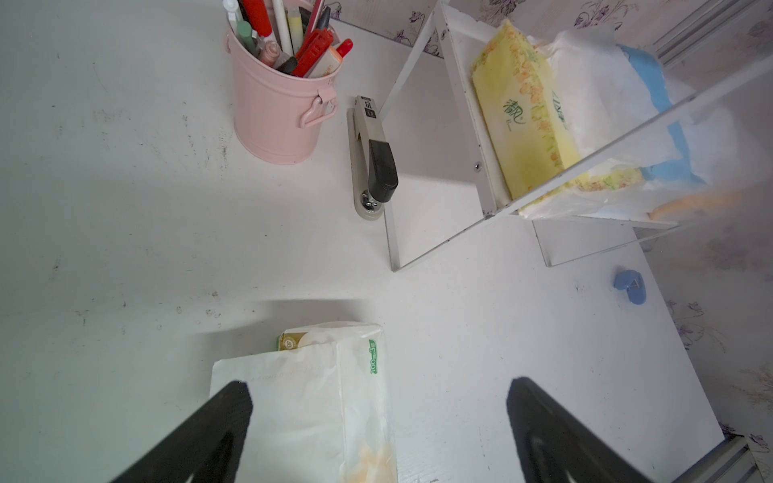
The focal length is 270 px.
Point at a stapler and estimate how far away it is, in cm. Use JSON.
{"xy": [374, 172], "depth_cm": 29.1}
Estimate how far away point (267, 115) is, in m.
0.25
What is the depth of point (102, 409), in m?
0.19
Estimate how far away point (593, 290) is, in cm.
47.5
